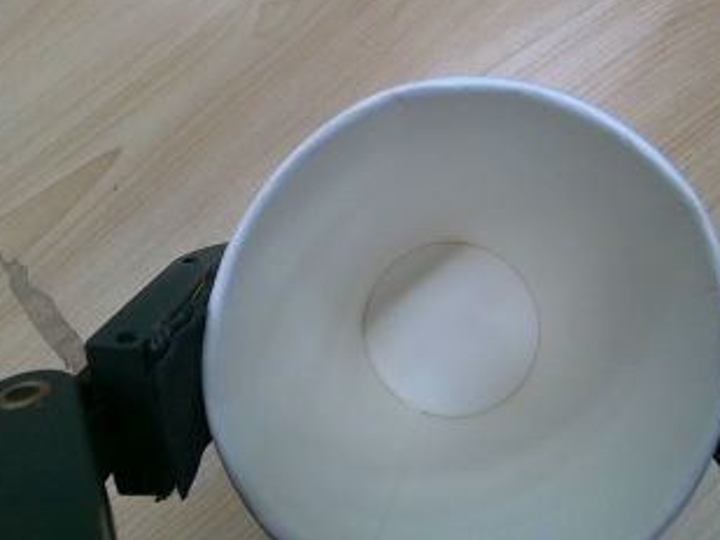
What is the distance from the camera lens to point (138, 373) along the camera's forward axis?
6.4 centimetres

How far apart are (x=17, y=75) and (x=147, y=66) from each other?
0.047 metres

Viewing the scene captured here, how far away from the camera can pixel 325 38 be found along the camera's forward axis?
0.595 ft

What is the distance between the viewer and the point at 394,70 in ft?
0.583

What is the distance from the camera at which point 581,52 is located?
0.175 m

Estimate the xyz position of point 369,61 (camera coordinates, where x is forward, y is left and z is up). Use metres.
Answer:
(0.179, -0.003, 0.074)

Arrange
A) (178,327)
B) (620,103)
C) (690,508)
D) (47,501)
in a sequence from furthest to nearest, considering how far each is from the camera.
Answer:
(620,103) > (690,508) > (178,327) > (47,501)

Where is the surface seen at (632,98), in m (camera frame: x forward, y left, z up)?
(0.171, -0.095, 0.060)

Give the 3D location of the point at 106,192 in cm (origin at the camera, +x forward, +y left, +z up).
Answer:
(17.7, 8.7, 2.7)

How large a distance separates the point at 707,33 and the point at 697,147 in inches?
1.73

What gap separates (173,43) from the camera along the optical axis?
185 millimetres

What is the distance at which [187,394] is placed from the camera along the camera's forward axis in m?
0.072

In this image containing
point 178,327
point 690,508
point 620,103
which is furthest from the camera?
point 620,103

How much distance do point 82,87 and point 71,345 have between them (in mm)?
92

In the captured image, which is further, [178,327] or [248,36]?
[248,36]

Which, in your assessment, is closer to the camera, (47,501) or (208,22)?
(47,501)

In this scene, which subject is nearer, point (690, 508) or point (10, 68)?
point (690, 508)

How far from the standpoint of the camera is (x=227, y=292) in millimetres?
73

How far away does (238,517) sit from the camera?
157 mm

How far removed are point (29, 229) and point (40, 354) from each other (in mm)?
43

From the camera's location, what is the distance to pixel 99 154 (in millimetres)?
179

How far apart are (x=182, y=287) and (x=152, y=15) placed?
6.10 inches

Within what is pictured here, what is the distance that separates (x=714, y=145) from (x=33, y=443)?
20.1 cm
